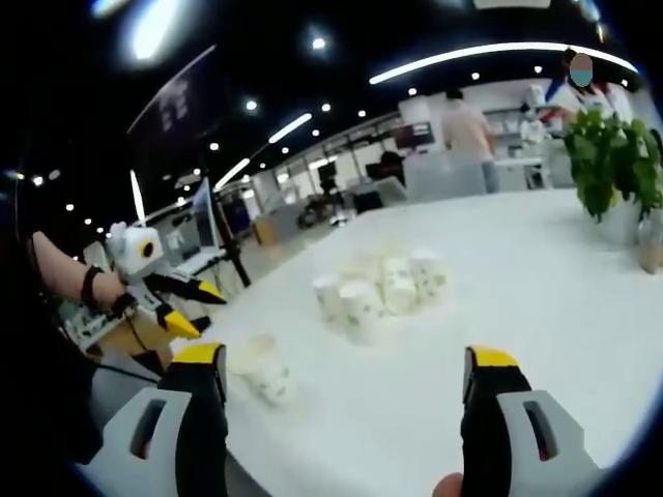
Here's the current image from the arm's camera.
Of the two, the point at 261,116 and the point at 372,142, the one nearest the camera is the point at 261,116.
Weighing the point at 186,295 against the point at 292,107 for camera distance, the nearer is the point at 186,295.
Measured point to point, the point at 261,116 and the point at 186,295 are 4.57 m apart.
The nearer to the camera, of the point at 246,392 and the point at 257,150, is the point at 246,392.
A straight line from the point at 292,107 to the point at 246,392 would be 4.73 m long.
The estimated distance from the point at 374,393 to the point at 372,142 is 5.79 m.
